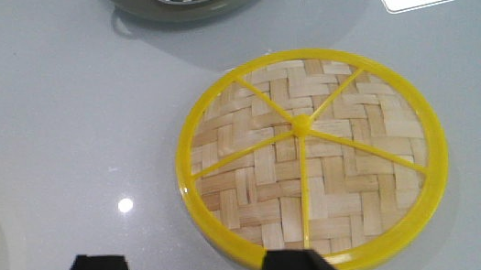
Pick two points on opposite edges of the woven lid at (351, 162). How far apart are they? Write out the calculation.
Real span ~ 21.7 cm
Edges: (176, 154), (448, 167)
Span in pixels = sqrt((448 - 176)**2 + (167 - 154)**2) = 272 px
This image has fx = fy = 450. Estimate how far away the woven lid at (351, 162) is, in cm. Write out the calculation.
Distance from the camera = focal length * real span / span in pixels = 450 * 21.7 / 272 = 35.9 cm
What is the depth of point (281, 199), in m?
0.349
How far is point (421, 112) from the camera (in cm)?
37.7
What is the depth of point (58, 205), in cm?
42.8
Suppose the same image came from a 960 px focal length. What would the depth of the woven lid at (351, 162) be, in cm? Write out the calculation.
Distance from the camera = focal length * real span / span in pixels = 960 * 21.7 / 272 = 76.6 cm
